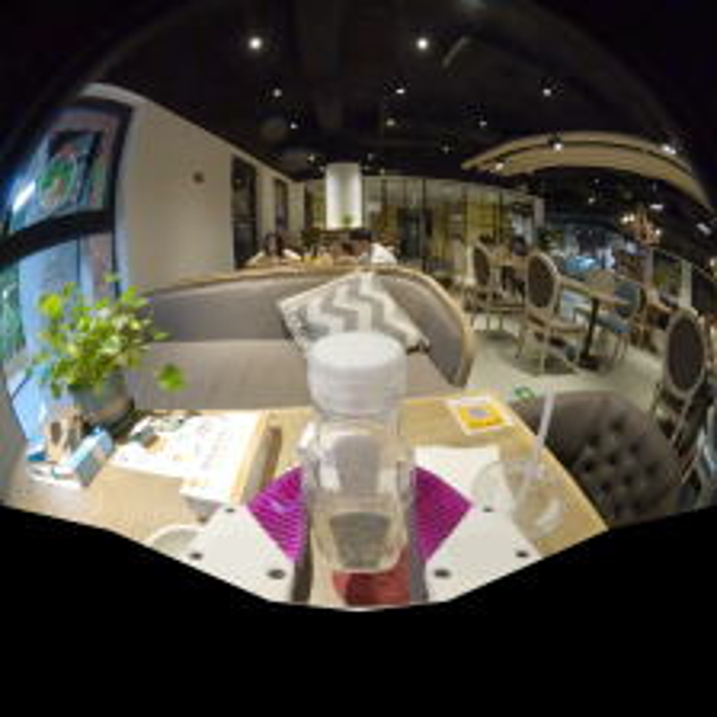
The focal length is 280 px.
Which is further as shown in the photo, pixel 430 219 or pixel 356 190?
pixel 430 219

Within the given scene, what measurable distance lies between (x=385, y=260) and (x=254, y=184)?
9.349 feet

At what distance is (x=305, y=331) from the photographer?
3.827 feet

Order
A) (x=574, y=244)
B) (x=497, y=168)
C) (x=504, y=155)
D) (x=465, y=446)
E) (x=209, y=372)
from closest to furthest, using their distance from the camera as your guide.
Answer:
(x=465, y=446)
(x=209, y=372)
(x=504, y=155)
(x=497, y=168)
(x=574, y=244)

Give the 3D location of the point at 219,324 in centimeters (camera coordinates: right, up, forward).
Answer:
(-69.9, 16.4, 127.4)

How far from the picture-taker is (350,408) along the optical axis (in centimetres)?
9.6

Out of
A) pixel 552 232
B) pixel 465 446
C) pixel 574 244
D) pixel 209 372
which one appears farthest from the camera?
pixel 552 232

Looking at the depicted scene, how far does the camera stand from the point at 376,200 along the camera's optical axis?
5393mm

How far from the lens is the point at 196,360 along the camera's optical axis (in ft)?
3.605

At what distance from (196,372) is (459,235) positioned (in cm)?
604.1

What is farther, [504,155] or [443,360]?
[504,155]

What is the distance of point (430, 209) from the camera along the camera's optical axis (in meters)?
5.382

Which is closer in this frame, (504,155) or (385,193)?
(504,155)

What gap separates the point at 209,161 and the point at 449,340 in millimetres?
2976

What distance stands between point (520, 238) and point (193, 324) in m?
4.177

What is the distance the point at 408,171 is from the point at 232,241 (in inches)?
157.73

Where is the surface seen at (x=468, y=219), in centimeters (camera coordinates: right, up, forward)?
(245.5, 309.0, 536.3)

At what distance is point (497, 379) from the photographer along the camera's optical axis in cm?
199.5

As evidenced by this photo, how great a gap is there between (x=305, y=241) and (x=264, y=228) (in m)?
0.775

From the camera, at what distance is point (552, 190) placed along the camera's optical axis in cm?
435.0

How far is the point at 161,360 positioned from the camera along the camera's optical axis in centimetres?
106.4

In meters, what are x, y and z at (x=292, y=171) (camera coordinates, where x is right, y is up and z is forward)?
(-1.377, 3.882, 4.767)

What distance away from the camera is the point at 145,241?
1383 millimetres
